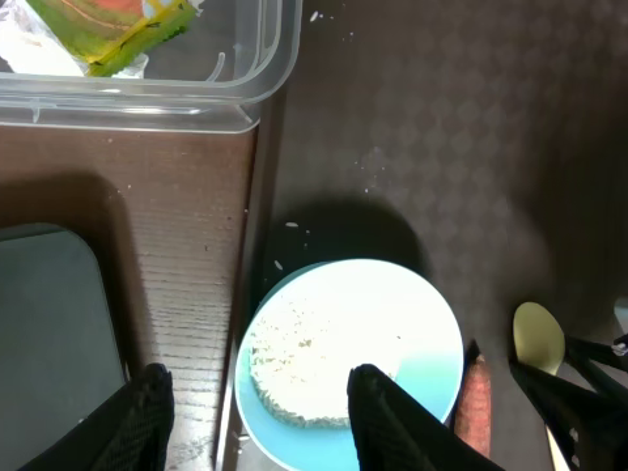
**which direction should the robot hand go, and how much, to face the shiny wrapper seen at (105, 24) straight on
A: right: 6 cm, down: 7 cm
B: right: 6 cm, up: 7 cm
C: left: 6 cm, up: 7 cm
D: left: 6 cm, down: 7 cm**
C

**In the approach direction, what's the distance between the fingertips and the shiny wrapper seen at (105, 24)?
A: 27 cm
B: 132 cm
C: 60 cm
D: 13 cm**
D

